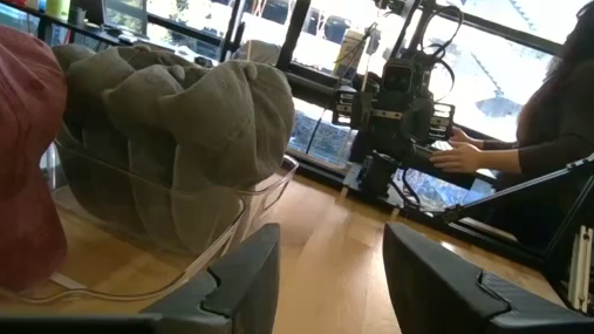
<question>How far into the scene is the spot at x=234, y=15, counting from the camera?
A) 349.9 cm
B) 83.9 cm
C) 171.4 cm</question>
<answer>A</answer>
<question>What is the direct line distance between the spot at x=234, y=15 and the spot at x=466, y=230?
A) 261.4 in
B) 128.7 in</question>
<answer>B</answer>
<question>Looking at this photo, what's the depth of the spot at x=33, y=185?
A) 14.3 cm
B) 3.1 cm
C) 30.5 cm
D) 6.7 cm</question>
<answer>C</answer>
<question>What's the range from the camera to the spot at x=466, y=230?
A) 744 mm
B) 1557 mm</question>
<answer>A</answer>
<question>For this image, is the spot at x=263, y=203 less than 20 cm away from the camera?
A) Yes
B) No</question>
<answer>B</answer>
